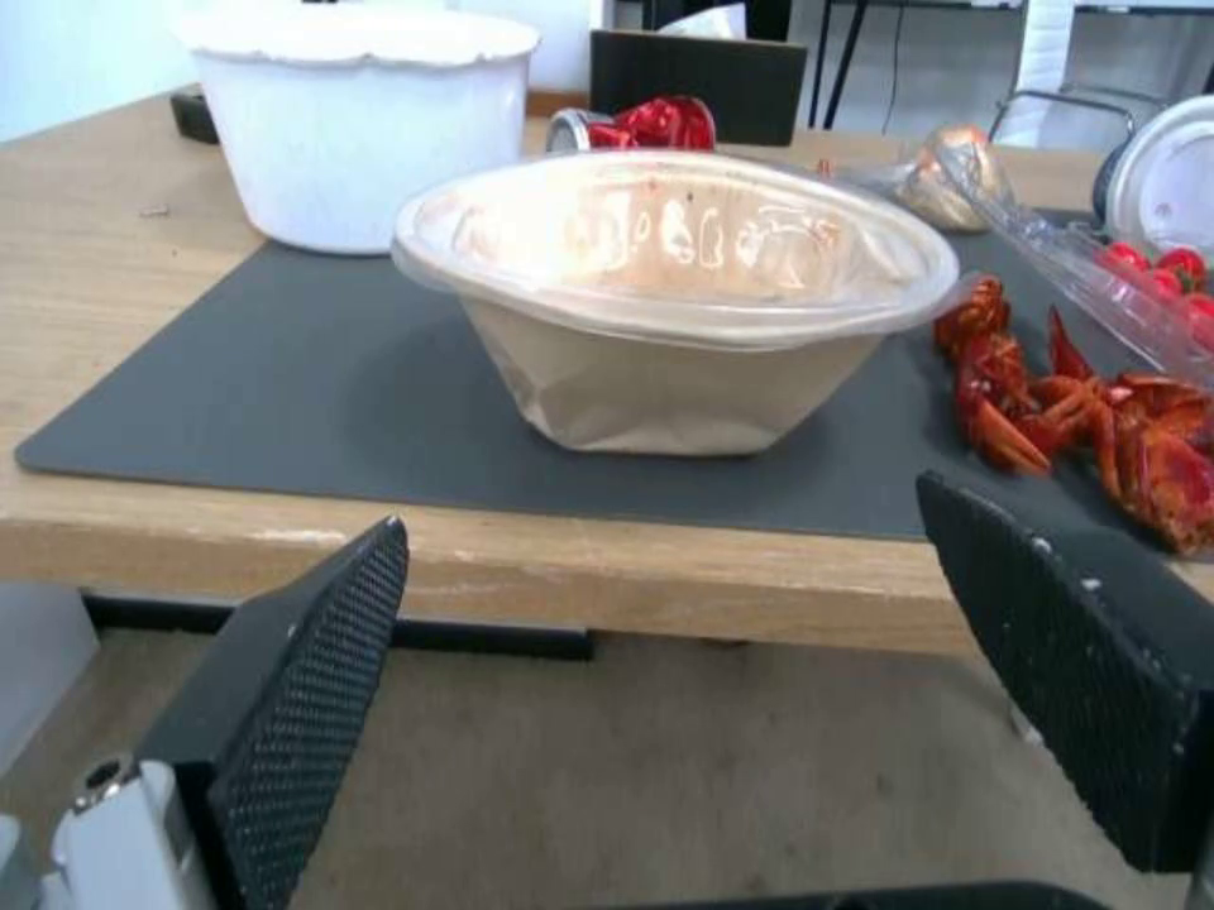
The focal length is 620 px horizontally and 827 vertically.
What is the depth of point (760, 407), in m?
0.228
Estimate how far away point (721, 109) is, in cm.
66.0
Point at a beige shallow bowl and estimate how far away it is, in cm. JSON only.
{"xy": [678, 303], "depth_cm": 18.3}
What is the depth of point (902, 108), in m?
2.609
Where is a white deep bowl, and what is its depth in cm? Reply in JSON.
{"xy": [362, 120], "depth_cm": 34.1}
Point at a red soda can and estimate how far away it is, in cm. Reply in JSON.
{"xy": [644, 124], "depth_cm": 48.5}
